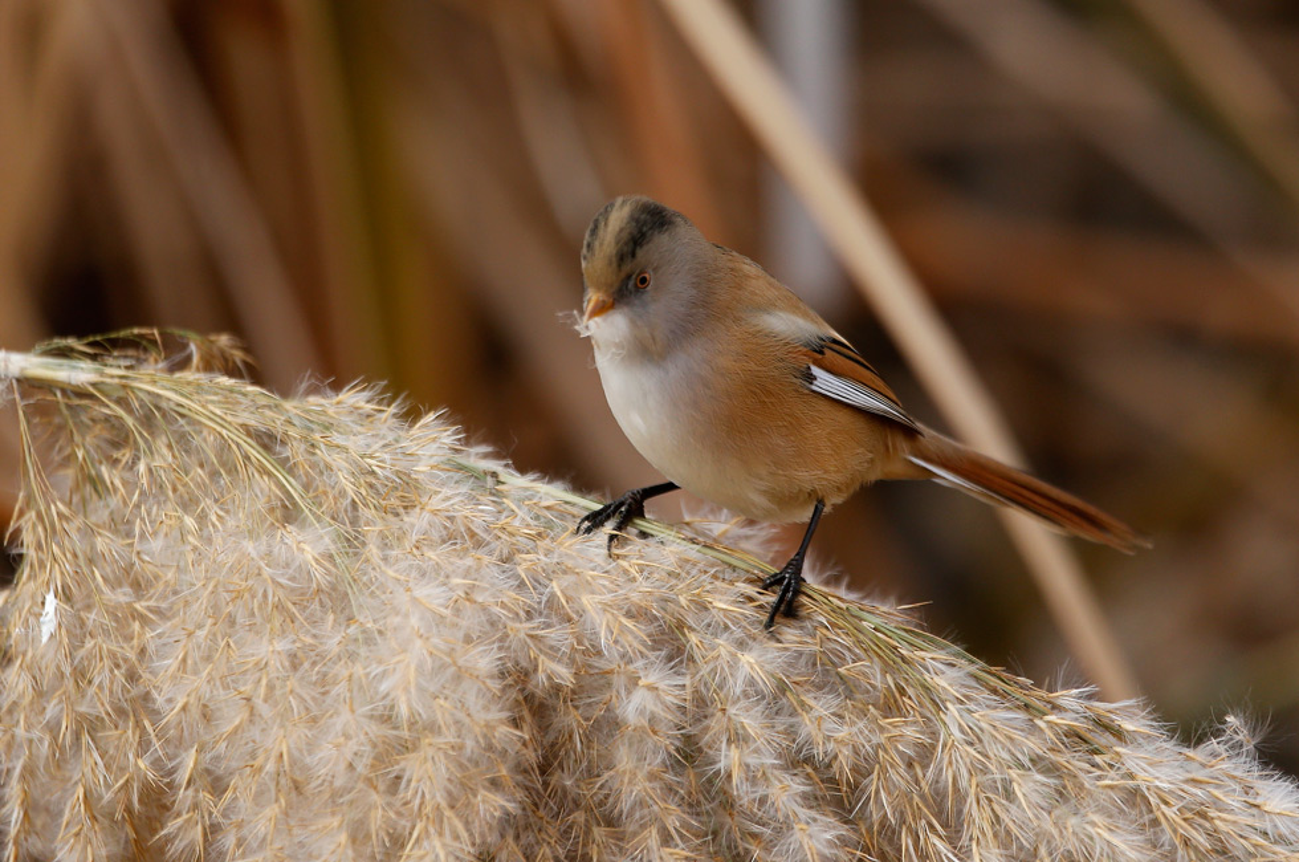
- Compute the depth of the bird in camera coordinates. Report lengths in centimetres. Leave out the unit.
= 34.8
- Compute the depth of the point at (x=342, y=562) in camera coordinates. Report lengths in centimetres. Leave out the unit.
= 27.2
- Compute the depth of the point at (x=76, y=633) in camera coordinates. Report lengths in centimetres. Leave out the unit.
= 28.2
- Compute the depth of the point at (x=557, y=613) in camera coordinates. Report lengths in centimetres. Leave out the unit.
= 27.7
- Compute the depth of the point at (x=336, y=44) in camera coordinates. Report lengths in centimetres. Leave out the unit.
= 35.6
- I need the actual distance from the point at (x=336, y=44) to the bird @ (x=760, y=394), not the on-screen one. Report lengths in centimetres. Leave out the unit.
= 12.4
